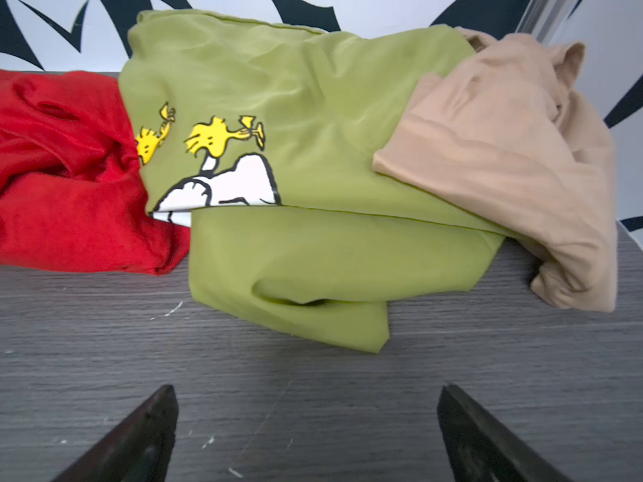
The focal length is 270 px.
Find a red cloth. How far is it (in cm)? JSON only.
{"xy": [45, 193], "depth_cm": 15.6}
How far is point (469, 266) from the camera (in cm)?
15.6
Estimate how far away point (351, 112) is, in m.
0.204
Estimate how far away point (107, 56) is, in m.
0.364
